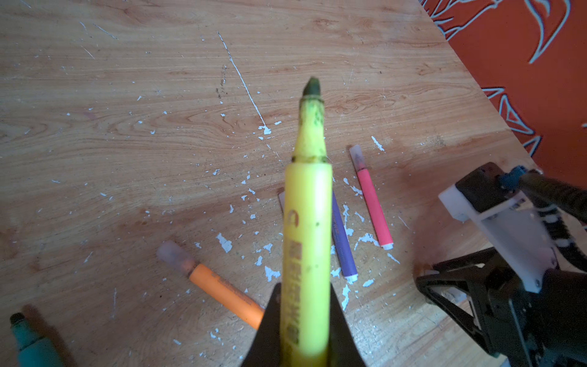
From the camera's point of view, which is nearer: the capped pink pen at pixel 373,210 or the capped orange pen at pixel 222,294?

Going with the capped orange pen.

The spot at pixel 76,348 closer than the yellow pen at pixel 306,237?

no

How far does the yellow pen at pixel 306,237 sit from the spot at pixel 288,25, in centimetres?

It's about 41.1 centimetres.

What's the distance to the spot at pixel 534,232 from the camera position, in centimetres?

I'd say 16.4 centimetres.

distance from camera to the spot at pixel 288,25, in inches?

The depth is 14.5 inches.

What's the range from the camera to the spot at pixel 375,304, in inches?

9.0 inches from the camera.

